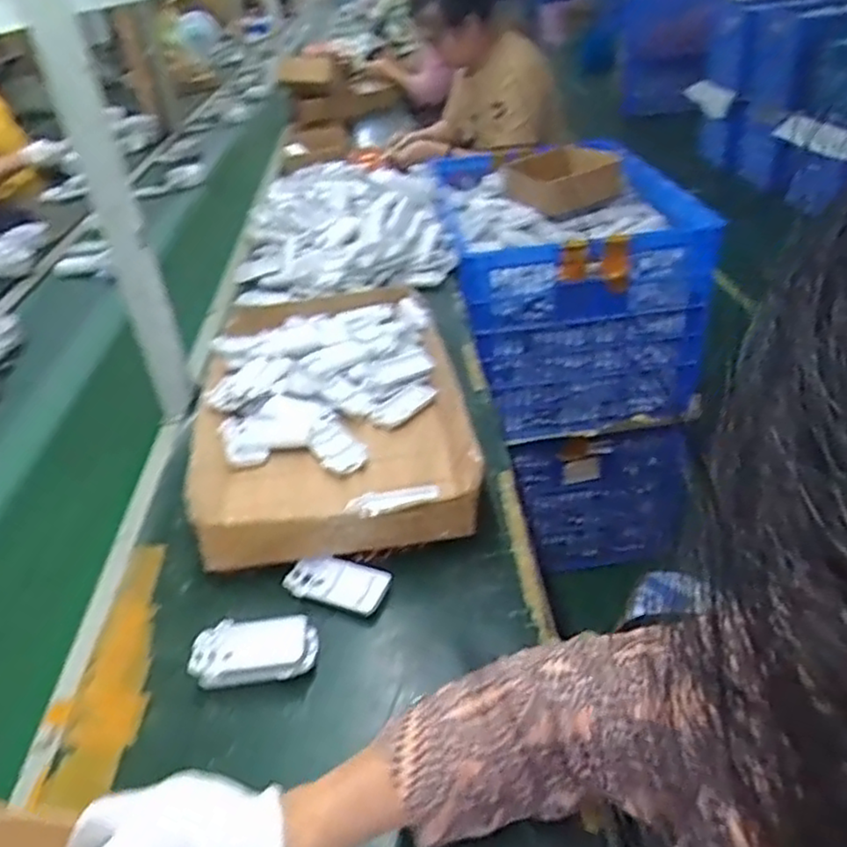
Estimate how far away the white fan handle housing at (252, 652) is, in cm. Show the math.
Edge pixels: (186, 664), (319, 646)
Actual span: about 11.6 cm
Span in the image = sqrt((319 - 186)^2 + (664 - 646)^2) = 134 px
Focal length: about 700 px
Distance from the camera = focal length * actual span / span in the image = 700 * 11.6 / 134 = 60.6 cm
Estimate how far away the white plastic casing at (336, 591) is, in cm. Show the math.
Edge pixels: (290, 569), (384, 597)
Actual span: about 9.3 cm
Span in the image = sqrt((384 - 290)^2 + (597 - 569)^2) = 98 px
Distance from the camera = focal length * actual span / span in the image = 700 * 9.3 / 98 = 66.4 cm
